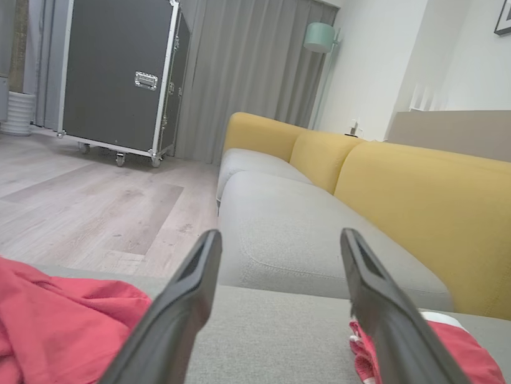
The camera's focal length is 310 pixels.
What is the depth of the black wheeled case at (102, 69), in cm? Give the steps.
True size ≈ 72.9 cm
Edges: (64, 66), (170, 76)
Apparent size = √((170 - 64)² + (76 - 66)²) = 106 px
Distance from the camera = focal length × true size / apparent size = 310 × 72.9 / 106 = 213.2 cm
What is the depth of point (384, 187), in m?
1.25
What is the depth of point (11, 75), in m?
2.39
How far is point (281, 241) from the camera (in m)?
0.71
